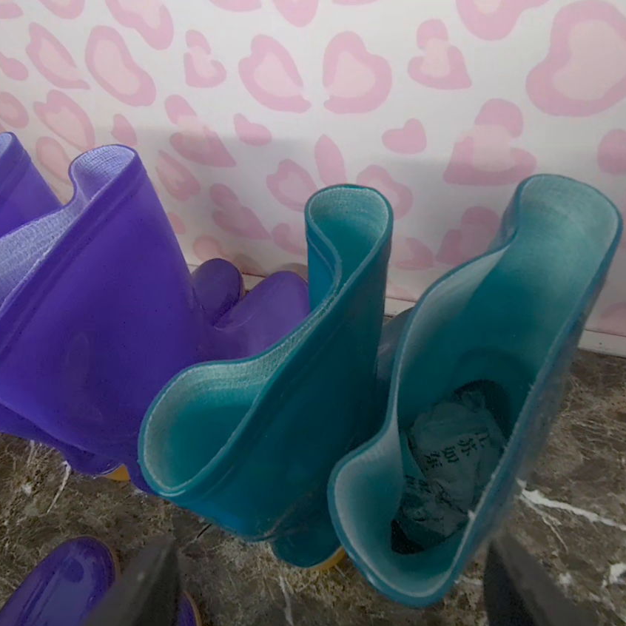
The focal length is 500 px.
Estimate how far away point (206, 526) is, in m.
0.435
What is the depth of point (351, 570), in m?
0.391
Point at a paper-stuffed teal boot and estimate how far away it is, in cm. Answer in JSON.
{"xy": [423, 489], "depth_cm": 31.3}
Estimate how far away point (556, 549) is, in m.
0.372
